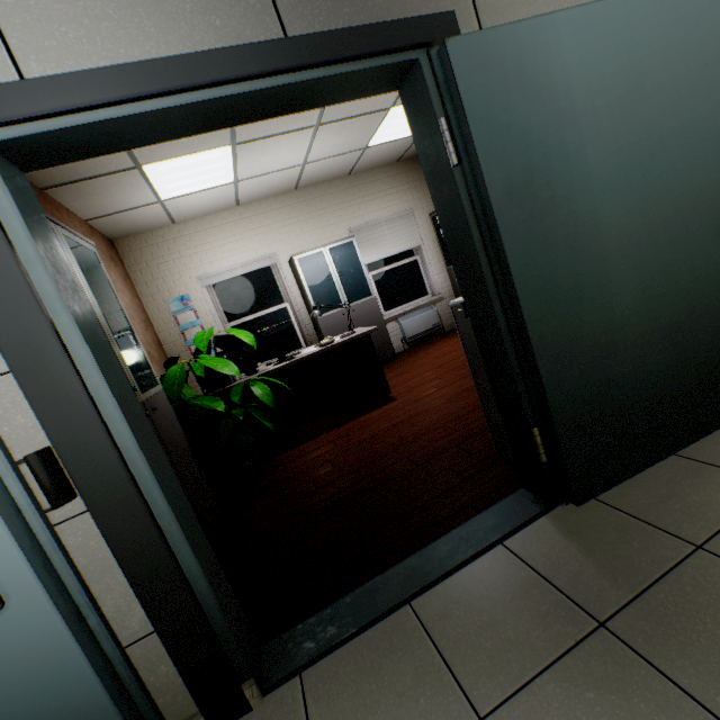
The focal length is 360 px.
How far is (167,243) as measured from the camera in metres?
5.60

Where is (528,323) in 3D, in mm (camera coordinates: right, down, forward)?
(711, -155, 1521)

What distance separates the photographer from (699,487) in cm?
157

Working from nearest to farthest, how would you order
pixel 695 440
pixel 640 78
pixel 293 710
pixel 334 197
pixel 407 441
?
pixel 293 710 → pixel 640 78 → pixel 695 440 → pixel 407 441 → pixel 334 197

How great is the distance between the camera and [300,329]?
6.39 metres

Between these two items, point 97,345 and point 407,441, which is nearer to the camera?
point 97,345

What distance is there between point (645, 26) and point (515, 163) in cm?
84

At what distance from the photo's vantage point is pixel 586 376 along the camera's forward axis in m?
1.61

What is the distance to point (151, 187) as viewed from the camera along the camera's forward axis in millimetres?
4246

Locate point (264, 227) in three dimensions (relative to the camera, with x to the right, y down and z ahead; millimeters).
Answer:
(-1590, -2210, 6020)

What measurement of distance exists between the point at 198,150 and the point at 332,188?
2.89 m

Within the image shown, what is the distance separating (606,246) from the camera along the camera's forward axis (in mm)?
1572

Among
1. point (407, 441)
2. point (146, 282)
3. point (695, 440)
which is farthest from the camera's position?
point (146, 282)

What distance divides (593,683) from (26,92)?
7.80ft

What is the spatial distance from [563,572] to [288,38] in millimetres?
2217

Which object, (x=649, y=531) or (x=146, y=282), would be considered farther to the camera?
(x=146, y=282)

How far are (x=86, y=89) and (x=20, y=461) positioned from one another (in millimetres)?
1124

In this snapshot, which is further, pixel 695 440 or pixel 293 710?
pixel 695 440

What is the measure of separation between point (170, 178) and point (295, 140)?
5.04ft

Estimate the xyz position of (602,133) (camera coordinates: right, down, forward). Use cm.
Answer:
(102, -95, 151)

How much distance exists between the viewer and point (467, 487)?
7.07 feet

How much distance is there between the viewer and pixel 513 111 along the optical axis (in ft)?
4.65

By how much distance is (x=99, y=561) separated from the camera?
3.88ft
